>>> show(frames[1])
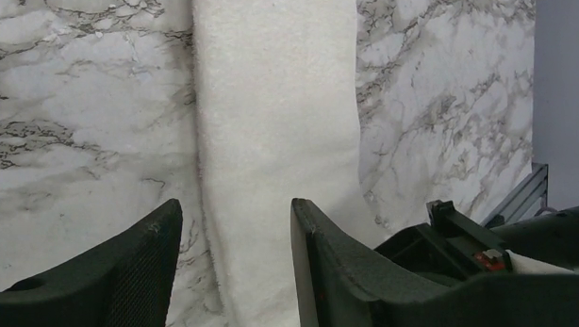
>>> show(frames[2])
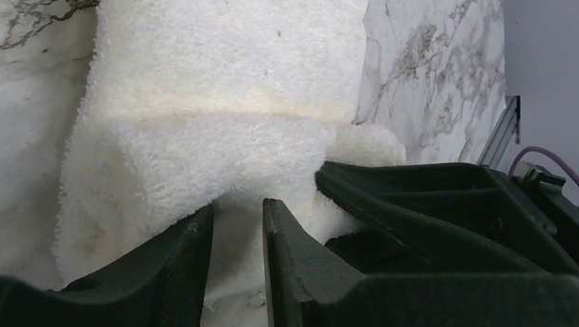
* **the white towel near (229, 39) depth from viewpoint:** 15.4 centimeters.
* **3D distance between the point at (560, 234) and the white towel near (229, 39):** 14.6 centimeters.
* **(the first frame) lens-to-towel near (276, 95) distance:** 28.3 centimeters.
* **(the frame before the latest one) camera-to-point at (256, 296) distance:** 29.0 centimeters.
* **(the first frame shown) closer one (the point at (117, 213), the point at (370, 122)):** The point at (117, 213).
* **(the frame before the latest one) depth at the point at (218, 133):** 24.9 centimeters.
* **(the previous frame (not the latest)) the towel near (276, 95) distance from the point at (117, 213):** 13.0 centimeters.
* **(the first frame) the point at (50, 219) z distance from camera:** 20.3 centimeters.
